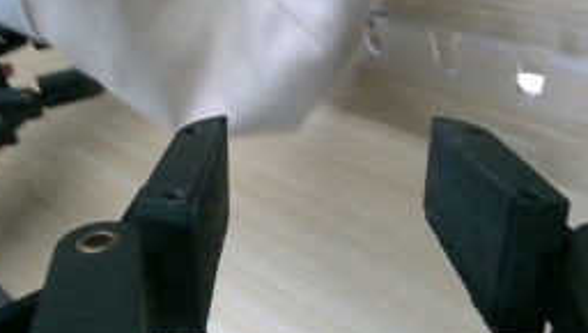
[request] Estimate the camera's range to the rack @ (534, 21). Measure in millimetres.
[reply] 263 millimetres
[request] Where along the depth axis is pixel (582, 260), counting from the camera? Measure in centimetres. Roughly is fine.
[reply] 7 centimetres
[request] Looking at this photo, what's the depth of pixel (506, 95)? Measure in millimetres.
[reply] 249 millimetres
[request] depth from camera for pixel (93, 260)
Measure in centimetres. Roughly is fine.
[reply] 6 centimetres
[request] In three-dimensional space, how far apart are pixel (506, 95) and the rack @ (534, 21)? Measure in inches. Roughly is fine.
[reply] 2 inches
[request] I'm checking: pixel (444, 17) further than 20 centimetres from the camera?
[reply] yes
